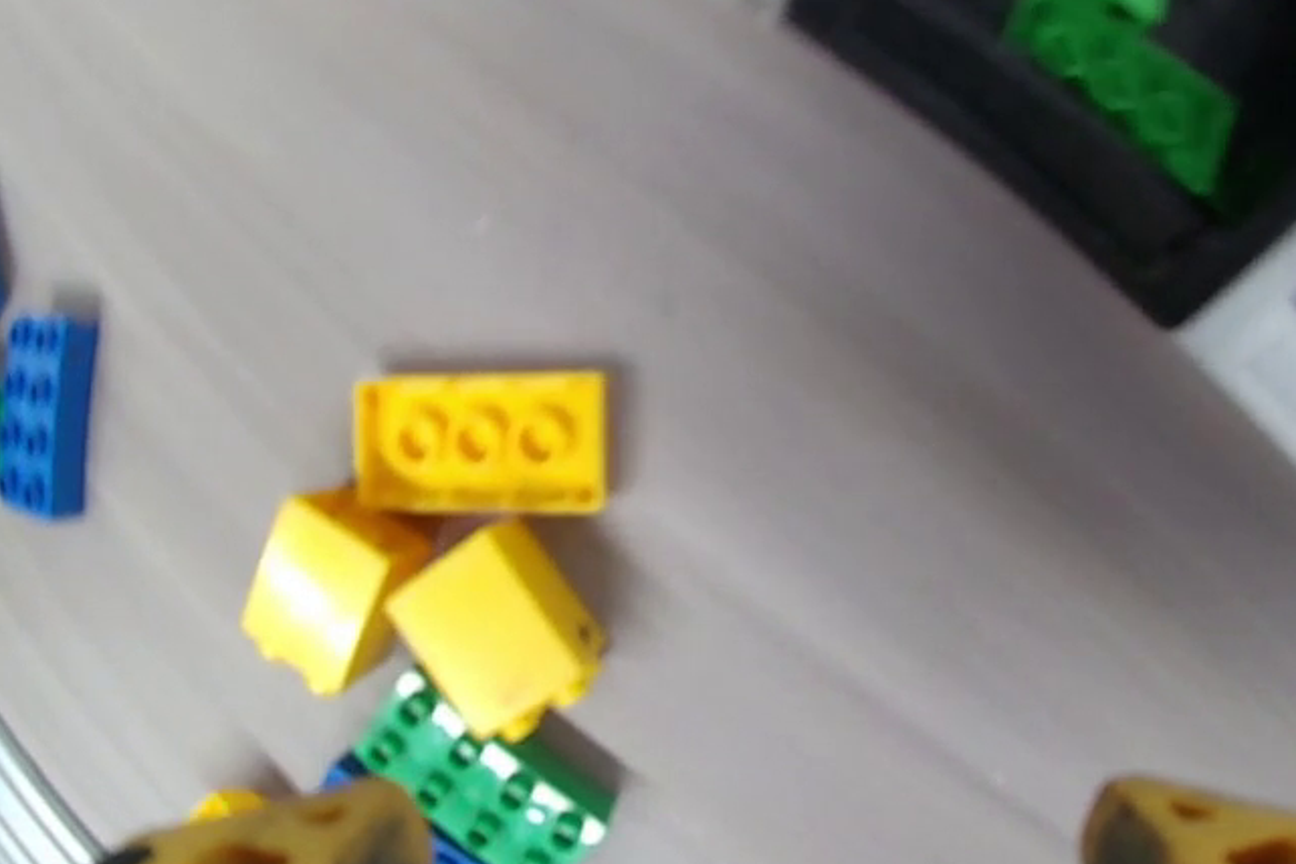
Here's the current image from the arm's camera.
**Question:** Which has less clearance from the photo's bottom edge, the yellow brick at pixel [443, 441] or the green brick at pixel [527, 816]?
A. the yellow brick
B. the green brick
**Answer:** B

**Question:** A graduated filter darkens the photo progressively toward its top edge. Which of the yellow brick at pixel [443, 441] or the small yellow lego at pixel [493, 620] gets darkened more?
A. the small yellow lego
B. the yellow brick
**Answer:** B

